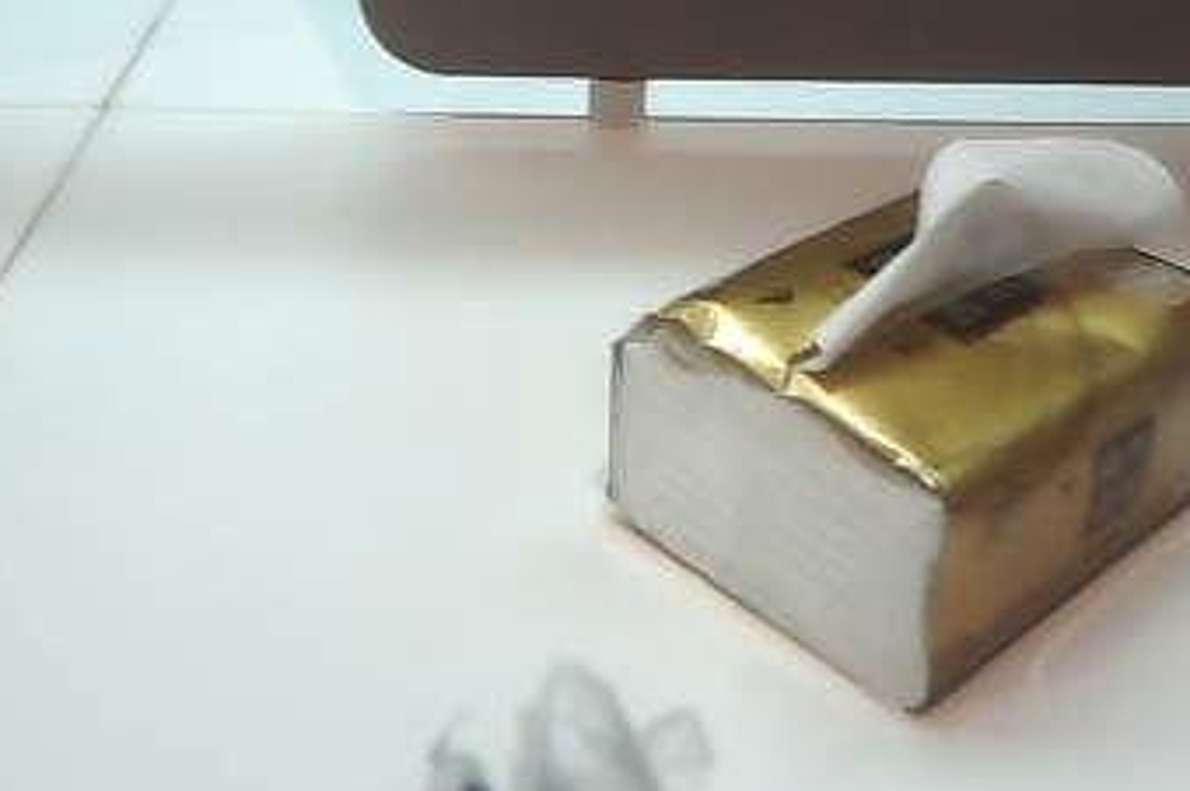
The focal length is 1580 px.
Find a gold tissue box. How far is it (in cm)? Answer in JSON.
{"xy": [915, 498], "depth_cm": 32.6}
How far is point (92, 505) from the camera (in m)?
0.397
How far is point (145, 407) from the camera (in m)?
0.438
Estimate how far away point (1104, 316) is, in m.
0.385
